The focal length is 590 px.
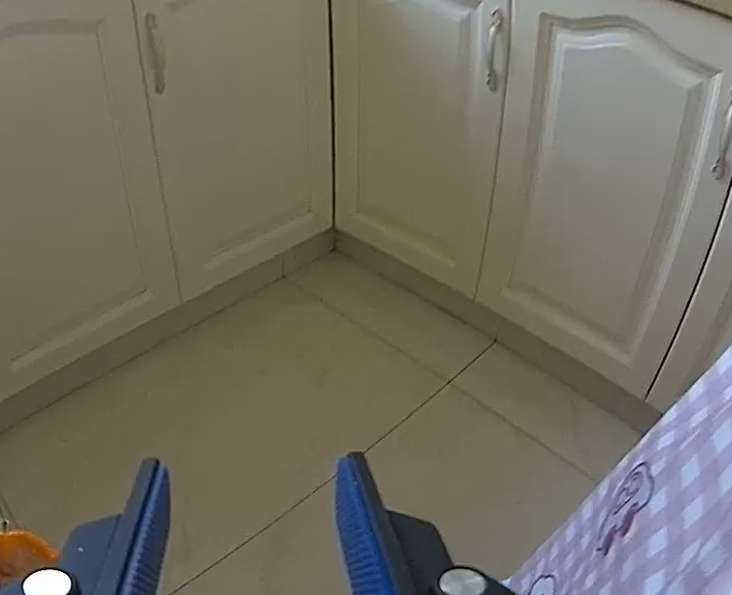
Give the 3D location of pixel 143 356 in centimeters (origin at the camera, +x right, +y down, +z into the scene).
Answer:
(-44.9, 11.9, 112.5)

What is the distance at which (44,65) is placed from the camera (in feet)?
2.323

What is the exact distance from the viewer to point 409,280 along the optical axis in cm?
131.5

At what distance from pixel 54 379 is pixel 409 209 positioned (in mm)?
787

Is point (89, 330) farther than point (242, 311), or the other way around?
point (242, 311)

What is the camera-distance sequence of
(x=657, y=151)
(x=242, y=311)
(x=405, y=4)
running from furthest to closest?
(x=242, y=311) → (x=405, y=4) → (x=657, y=151)

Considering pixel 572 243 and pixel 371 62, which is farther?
pixel 371 62

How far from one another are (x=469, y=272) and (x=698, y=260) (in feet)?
1.585

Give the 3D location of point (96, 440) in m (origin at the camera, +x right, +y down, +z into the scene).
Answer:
(-0.474, 0.256, 0.944)

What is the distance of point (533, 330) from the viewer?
112.5cm

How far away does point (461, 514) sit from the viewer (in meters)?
0.889

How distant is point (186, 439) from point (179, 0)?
750mm

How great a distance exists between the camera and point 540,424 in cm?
104.3

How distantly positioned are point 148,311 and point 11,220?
0.361 meters

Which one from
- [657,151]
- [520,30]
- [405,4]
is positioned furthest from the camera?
[405,4]

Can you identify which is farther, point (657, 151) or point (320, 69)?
point (320, 69)

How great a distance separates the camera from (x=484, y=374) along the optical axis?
1.140m

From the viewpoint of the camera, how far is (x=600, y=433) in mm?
1028

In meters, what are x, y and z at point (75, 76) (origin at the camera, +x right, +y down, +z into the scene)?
(-0.419, -0.341, 0.757)

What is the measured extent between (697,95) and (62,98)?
36.52 inches

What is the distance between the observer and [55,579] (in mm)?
69

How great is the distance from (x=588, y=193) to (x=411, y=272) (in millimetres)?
484

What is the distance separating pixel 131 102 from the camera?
0.857 metres
